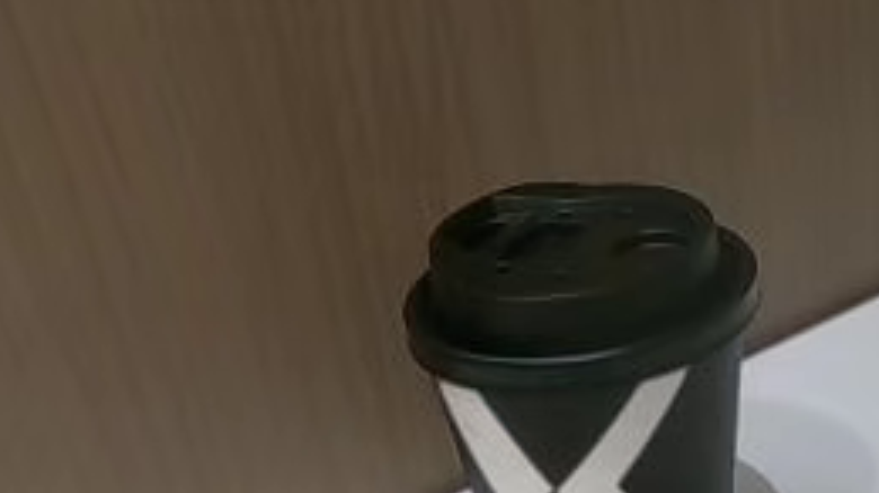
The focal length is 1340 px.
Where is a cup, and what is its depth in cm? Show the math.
Location: (576, 308)
Opposite edges: (443, 406), (734, 418)
Span in the image = sqrt((734 - 443)**2 + (418 - 406)**2) = 291 px
Actual span ~ 7.1 cm
Distance from the camera = focal length * actual span / span in the image = 1340 * 7.1 / 291 = 32.7 cm
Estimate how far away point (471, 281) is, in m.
0.317
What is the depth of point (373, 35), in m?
0.373
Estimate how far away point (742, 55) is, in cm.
43.5
